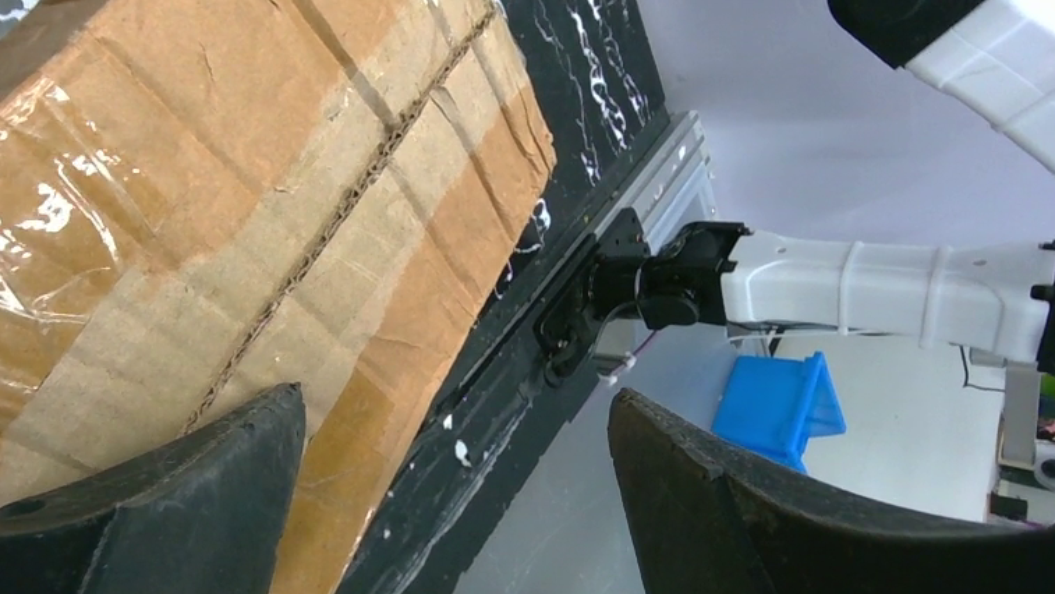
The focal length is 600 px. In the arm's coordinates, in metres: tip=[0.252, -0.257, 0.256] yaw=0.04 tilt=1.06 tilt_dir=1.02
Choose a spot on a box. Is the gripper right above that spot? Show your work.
Box: pixel (216, 181)
Spot straight below the gripper: (379, 383)
Gap right in the picture ≈ -0.048 m
Gap up in the picture ≈ 0.050 m
Picture right, in the arm's axes = (cos(yaw), sin(yaw)) = (cos(0.04), sin(0.04)) = (0.999, 0.040)
Picture up, in the arm's axes = (-sin(yaw), cos(yaw)) = (-0.040, 0.999)
Move = gap right × picture right + gap up × picture up = -0.048 × (0.999, 0.040) + 0.050 × (-0.040, 0.999) = (-0.050, 0.048) m
Goal = tip + move = (0.252, -0.257) + (-0.050, 0.048) = (0.202, -0.209) m
Distance to move = √((-0.050)² + 0.048²) = 0.069 m
Lined up (within 0.02 m)? 0.069 ≥ 0.02, so no
